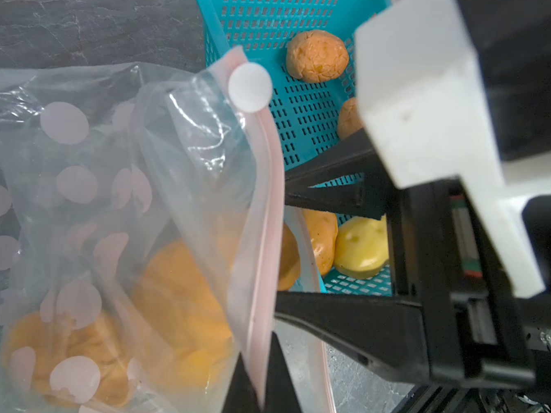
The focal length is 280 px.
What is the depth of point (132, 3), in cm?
32.4
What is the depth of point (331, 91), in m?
0.40
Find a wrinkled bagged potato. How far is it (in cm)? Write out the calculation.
Location: (317, 55)
Opposite edges: (286, 61), (347, 50)
Span in the image = √((347 − 286)² + (61 − 50)²) = 62 px
Real span ≈ 8.2 cm
Distance = focal length × real span / span in the image = 280 × 8.2 / 62 = 37.0 cm
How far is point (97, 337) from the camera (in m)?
0.19
